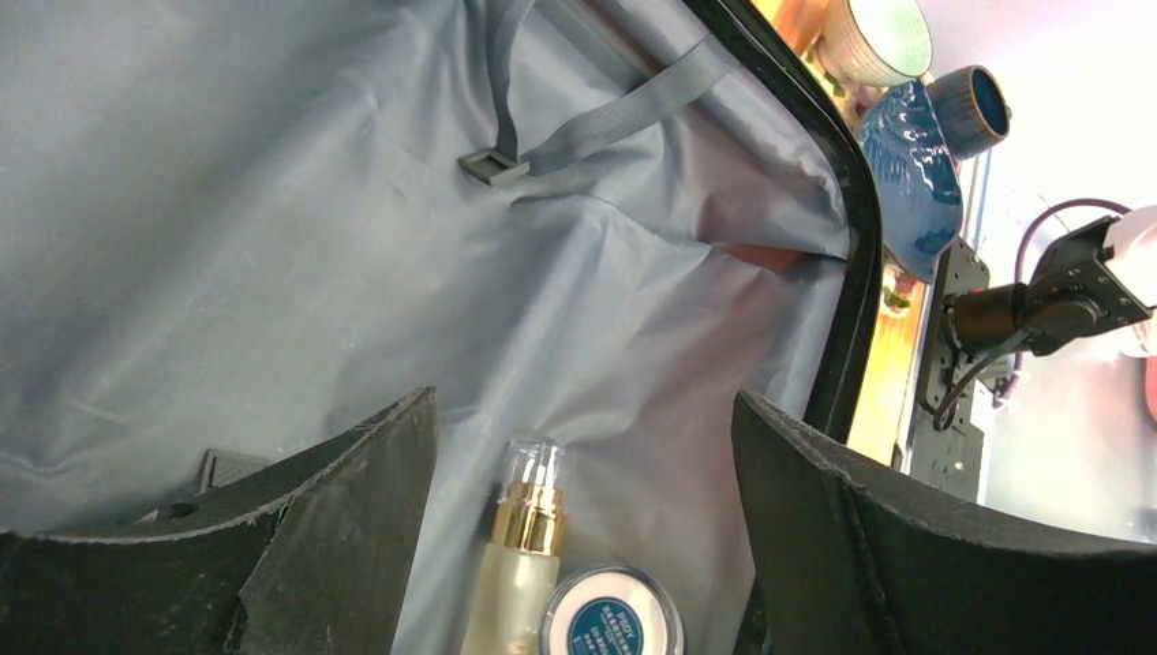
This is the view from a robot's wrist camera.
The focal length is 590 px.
I need the width of the gold collar at (x=528, y=526).
[1] 33 mm [2] 16 mm [3] 70 mm
1
If I'm looking through this camera, how far away is the blue label at (x=614, y=621)?
[1] 161 mm [2] 419 mm [3] 100 mm [4] 260 mm
4
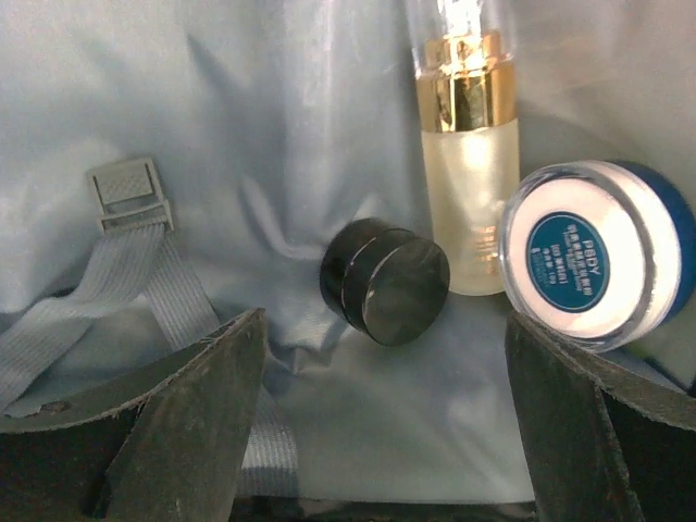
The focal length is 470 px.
If I'm looking through this camera, how far away is the blue label at (x=597, y=253)?
[1] 429 mm [2] 149 mm [3] 88 mm [4] 253 mm
2
